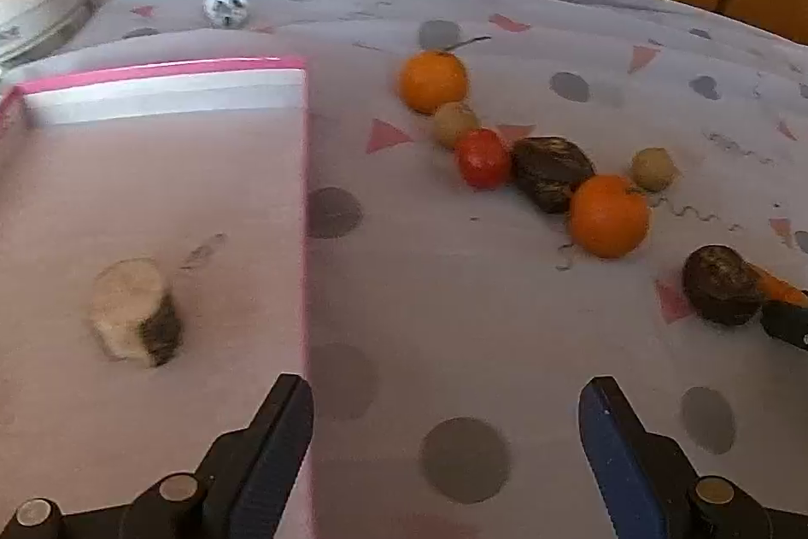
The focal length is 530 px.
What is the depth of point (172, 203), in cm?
21.3
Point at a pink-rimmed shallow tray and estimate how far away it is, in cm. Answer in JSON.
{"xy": [85, 190], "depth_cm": 21.0}
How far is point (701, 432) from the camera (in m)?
0.18
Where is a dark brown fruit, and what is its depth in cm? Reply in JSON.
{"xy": [550, 167], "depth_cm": 24.9}
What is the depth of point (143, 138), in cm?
24.0
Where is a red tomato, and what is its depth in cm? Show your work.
Location: (483, 160)
Endpoints: (476, 130), (490, 188)
Size in pixels = sqrt((490 - 476)^2 + (188 - 130)^2) = 60 px
True size: about 2.9 cm
Distance = focal length * true size / size in pixels = 530 * 2.9 / 60 = 25.6 cm
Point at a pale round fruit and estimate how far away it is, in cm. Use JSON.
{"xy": [455, 117], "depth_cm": 26.5}
